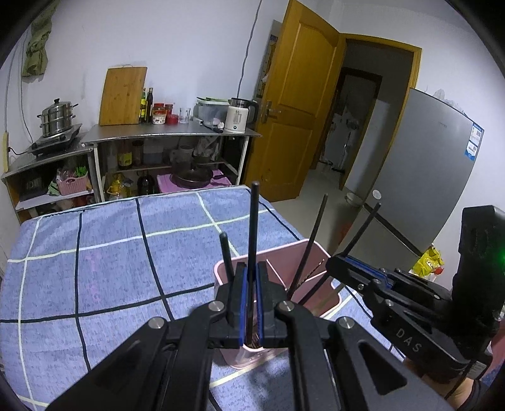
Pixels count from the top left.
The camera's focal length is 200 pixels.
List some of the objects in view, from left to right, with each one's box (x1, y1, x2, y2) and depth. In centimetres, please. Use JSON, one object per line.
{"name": "wooden cutting board", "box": [99, 67, 147, 126], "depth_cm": 89.3}
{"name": "clear plastic container", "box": [107, 141, 118, 172], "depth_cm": 105.8}
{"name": "dark glass bottle", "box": [137, 171, 155, 196], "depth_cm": 135.2}
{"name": "dark glass bottle", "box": [139, 88, 146, 123], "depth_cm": 110.5}
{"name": "clear plastic container", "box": [143, 138, 163, 165], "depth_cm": 123.3}
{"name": "dark glass bottle", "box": [146, 88, 153, 123], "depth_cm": 105.3}
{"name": "black frying pan", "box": [171, 168, 226, 189], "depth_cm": 128.0}
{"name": "clear plastic container", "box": [197, 99, 229, 125], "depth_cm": 124.4}
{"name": "pink plastic basket", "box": [214, 239, 340, 369], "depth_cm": 24.9}
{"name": "white electric kettle", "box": [224, 98, 259, 134], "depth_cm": 114.7}
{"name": "wooden door", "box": [245, 0, 345, 202], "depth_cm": 122.8}

